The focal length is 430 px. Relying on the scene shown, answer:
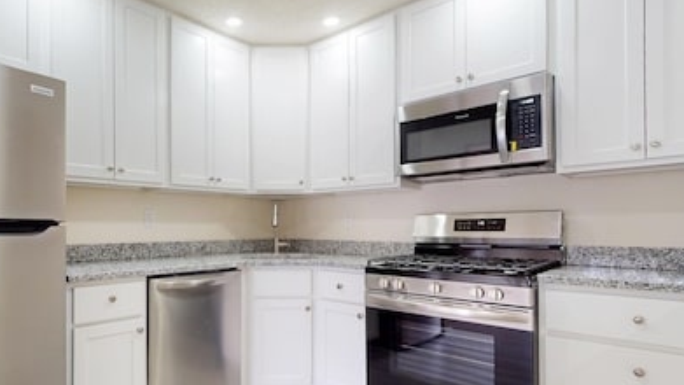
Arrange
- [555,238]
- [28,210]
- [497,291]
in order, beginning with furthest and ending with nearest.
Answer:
[555,238] → [497,291] → [28,210]

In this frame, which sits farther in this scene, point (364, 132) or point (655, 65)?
point (364, 132)

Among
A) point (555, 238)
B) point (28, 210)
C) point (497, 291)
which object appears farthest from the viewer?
point (555, 238)

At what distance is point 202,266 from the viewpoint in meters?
2.37

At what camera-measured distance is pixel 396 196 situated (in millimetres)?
3126

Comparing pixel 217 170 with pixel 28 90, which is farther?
pixel 217 170

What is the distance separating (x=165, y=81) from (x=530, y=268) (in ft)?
7.42

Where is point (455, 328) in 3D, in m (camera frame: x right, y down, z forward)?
(0.52, 0.66, 2.17)

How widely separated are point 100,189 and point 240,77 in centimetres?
129

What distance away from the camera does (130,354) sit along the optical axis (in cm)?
196

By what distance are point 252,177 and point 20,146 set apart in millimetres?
1777

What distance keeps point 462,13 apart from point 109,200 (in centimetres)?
235

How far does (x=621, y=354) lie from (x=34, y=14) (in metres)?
3.02

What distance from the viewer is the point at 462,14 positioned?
263 cm

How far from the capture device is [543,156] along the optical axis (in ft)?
7.59

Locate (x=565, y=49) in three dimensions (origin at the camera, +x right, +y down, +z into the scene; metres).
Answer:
(1.02, -0.66, 2.36)

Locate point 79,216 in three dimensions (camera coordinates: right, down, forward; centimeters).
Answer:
(-159, 14, 232)

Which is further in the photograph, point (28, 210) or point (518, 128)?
point (518, 128)

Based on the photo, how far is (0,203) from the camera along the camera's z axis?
135 centimetres

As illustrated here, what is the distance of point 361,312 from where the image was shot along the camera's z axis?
101 inches

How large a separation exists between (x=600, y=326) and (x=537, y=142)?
34.7 inches

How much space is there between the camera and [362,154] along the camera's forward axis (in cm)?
295

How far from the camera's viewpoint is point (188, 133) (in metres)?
2.69
